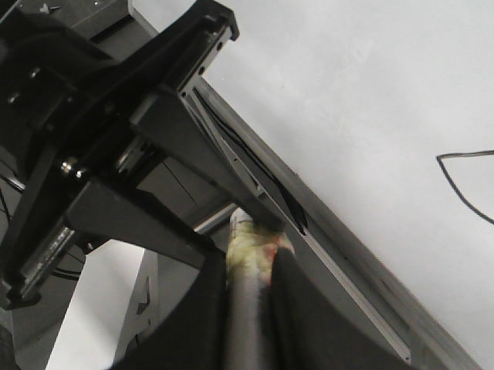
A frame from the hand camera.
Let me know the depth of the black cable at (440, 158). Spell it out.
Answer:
Twenty-three centimetres.
